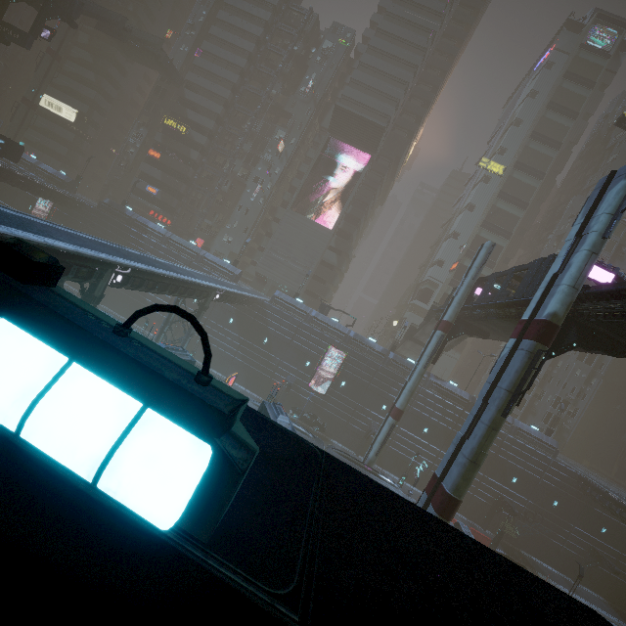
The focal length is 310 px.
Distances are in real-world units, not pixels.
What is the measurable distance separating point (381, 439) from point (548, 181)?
60118 mm

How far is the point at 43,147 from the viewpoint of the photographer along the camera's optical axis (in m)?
61.8

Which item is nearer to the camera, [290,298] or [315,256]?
[290,298]

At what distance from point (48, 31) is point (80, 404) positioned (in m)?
55.6

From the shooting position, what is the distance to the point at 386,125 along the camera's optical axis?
5219 cm

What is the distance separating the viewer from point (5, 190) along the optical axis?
48.2 m

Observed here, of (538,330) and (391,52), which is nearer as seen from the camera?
(538,330)

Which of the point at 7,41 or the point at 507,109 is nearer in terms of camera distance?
the point at 7,41

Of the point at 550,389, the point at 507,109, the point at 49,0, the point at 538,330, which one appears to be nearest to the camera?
the point at 538,330

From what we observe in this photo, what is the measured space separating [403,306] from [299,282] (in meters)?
29.4

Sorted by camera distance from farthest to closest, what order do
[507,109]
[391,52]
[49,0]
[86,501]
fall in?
[507,109], [391,52], [49,0], [86,501]

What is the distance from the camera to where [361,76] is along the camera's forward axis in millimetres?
50875

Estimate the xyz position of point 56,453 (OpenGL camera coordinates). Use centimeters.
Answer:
(-75, -41, -91)

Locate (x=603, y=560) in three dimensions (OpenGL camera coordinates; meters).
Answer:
(33.79, -28.89, -36.47)

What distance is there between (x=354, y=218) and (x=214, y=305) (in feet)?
97.3

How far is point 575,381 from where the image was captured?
52031mm

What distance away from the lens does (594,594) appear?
37.9 meters

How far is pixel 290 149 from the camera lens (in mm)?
56438

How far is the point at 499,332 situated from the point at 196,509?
30.0 m

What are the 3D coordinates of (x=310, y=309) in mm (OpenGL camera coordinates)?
(-341, 478, -43688)

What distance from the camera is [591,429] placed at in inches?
2499

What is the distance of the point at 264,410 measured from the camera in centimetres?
1548

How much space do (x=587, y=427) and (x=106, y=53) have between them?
120408 millimetres
